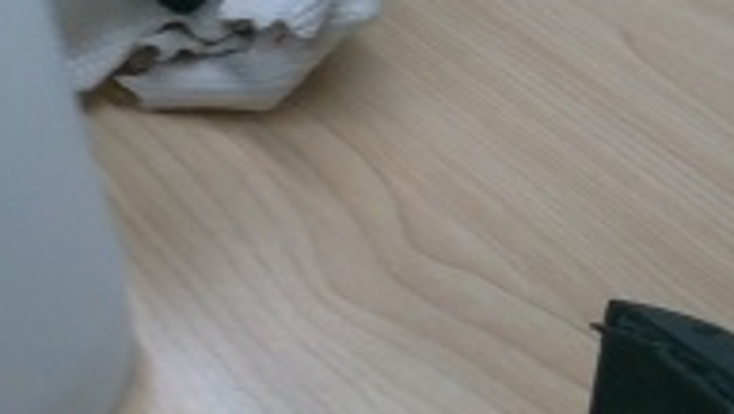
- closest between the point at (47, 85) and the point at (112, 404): the point at (47, 85)
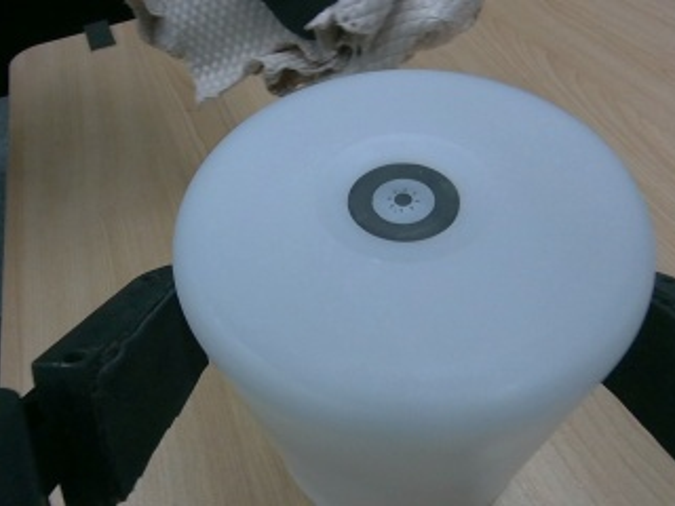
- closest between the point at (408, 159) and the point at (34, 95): the point at (408, 159)
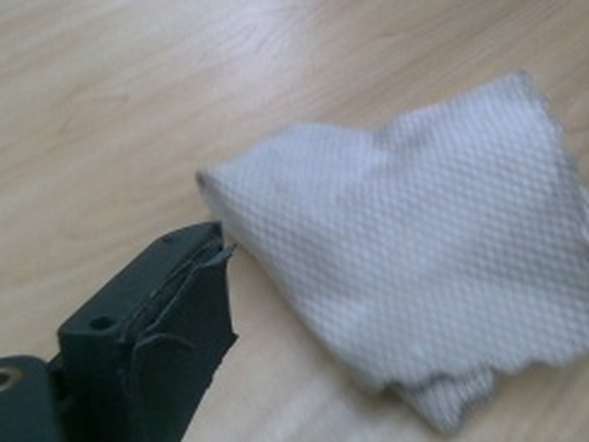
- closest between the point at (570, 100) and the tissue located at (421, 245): the tissue located at (421, 245)
